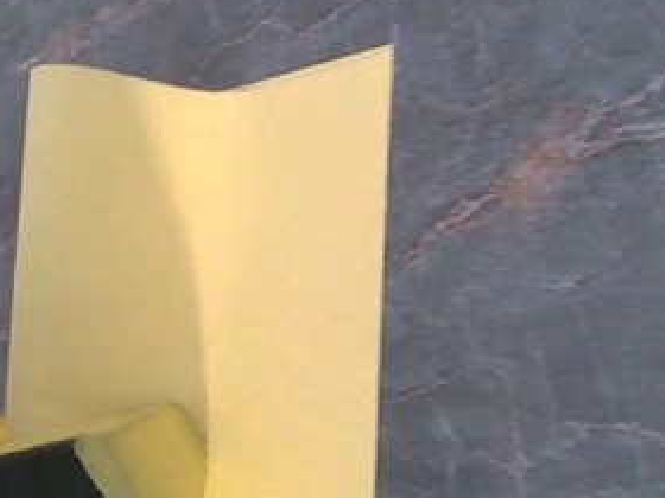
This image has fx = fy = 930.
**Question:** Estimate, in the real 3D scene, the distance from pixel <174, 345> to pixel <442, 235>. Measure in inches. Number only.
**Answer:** 2.7

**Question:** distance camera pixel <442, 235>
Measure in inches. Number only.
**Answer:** 6.8

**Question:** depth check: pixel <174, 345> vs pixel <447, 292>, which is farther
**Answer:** pixel <174, 345>

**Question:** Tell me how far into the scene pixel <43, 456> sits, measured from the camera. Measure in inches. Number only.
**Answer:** 6.2

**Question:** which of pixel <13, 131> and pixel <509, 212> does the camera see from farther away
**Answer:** pixel <13, 131>

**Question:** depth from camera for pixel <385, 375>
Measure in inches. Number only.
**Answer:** 6.9

